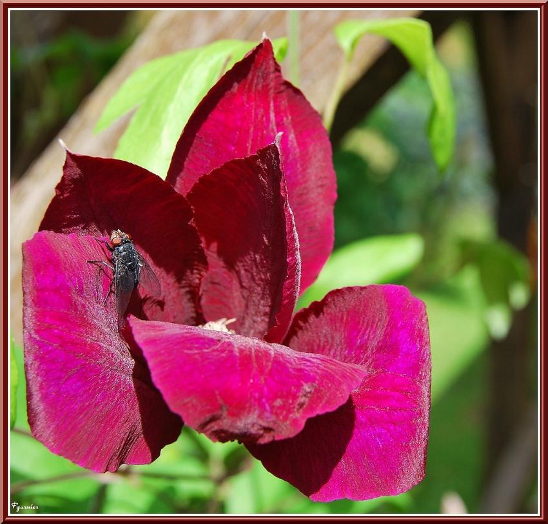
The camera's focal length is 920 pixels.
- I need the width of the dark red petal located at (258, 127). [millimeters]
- 17 millimetres.
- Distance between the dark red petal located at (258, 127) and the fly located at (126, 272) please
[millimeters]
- 22 millimetres.
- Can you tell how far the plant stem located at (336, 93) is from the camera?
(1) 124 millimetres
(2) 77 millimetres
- 1
